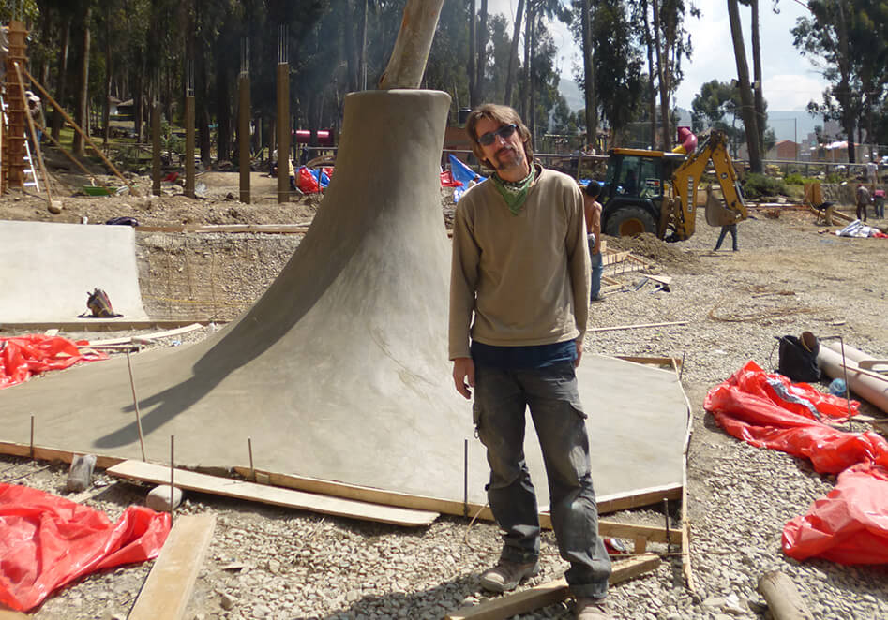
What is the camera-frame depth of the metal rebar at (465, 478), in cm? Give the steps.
Opposite edges: (466, 439), (465, 517)
Real span across the line of sight ≈ 37.6 cm
Apparent span = √((466 − 465)² + (517 − 439)²) = 78 px
Focal length ≈ 760 px
Depth = focal length × real span / apparent span = 760 × 37.6 / 78 = 366.4 cm
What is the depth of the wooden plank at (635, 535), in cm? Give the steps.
Opposite edges: (599, 533), (683, 541)
Real span across the line of sight ≈ 39.1 cm
Apparent span = √((683 − 599)² + (541 − 533)²) = 84 px
Depth = focal length × real span / apparent span = 760 × 39.1 / 84 = 353.8 cm
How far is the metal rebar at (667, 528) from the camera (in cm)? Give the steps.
Opposite edges: (665, 499), (669, 551)
Real span across the line of sight ≈ 23.7 cm
Apparent span = √((669 − 665)² + (551 − 499)²) = 52 px
Depth = focal length × real span / apparent span = 760 × 23.7 / 52 = 346.4 cm
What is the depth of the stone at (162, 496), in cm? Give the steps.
Opposite edges: (145, 498), (182, 498)
Real span across the line of sight ≈ 17.7 cm
Apparent span = 182 − 145 = 37 px
Depth = focal length × real span / apparent span = 760 × 17.7 / 37 = 363.6 cm
